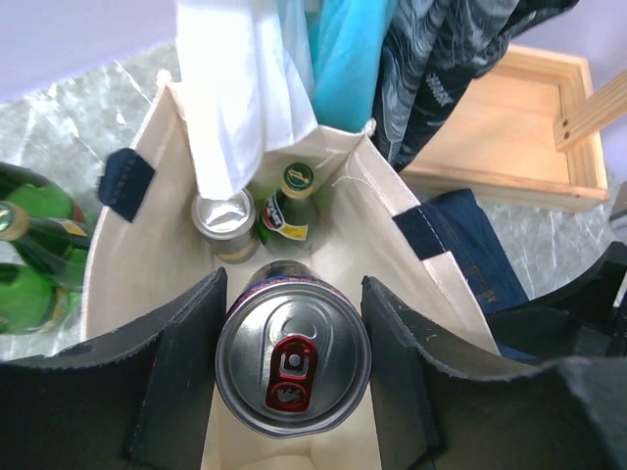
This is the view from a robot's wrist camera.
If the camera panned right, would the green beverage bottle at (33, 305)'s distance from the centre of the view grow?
yes

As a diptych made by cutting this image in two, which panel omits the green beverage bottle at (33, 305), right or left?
right

